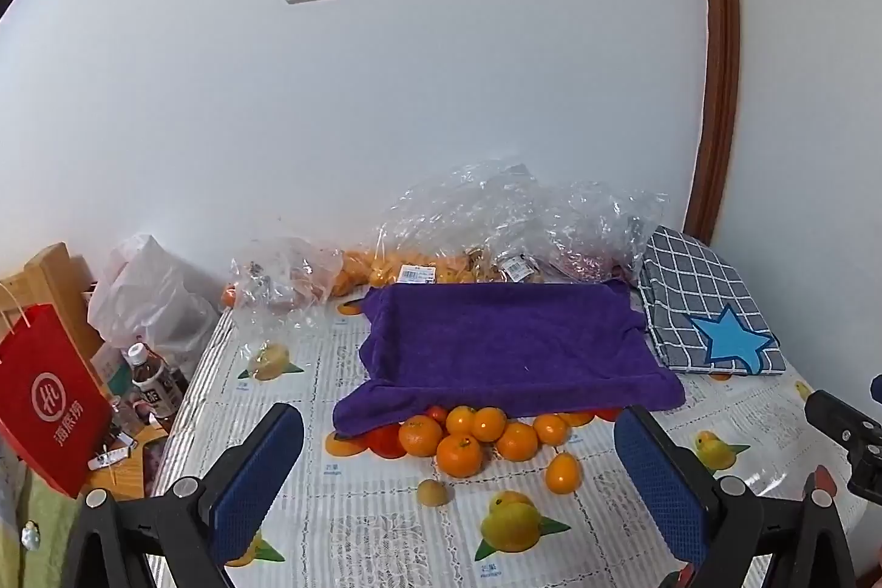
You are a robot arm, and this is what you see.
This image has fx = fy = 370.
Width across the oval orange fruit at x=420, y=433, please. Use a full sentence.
The real-world width of the oval orange fruit at x=420, y=433 is close to 38 mm.
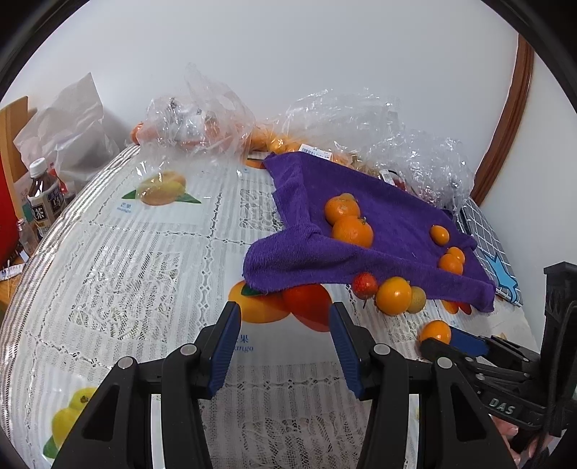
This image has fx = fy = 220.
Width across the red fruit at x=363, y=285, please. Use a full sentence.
The real-world width of the red fruit at x=363, y=285 is close to 23 mm.
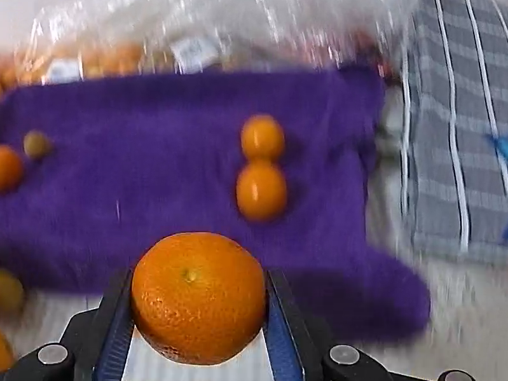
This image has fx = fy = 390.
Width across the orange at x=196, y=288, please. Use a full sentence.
The real-world width of the orange at x=196, y=288 is close to 37 mm.
